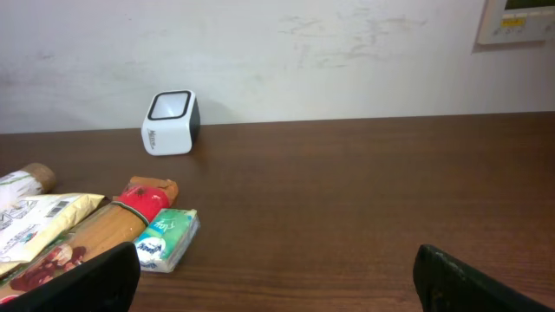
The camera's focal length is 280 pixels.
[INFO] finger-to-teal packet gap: 25 centimeters
